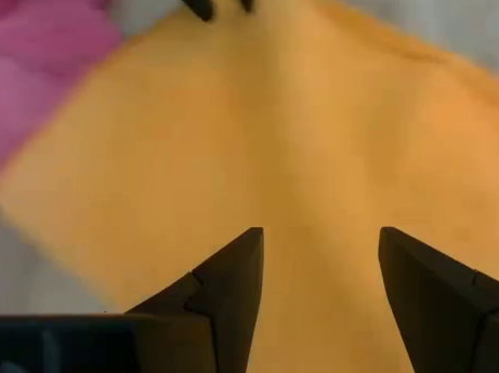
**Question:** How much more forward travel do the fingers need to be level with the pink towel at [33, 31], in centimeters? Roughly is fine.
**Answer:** Roughly 10cm.

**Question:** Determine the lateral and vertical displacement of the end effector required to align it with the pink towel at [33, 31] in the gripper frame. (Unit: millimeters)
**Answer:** You'd move 147mm to the left and 64mm up.

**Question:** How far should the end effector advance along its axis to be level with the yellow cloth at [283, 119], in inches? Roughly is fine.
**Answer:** Approximately 3in.

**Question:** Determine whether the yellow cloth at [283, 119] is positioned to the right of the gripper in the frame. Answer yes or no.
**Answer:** no

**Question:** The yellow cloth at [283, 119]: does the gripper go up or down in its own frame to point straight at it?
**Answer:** You'd move up.

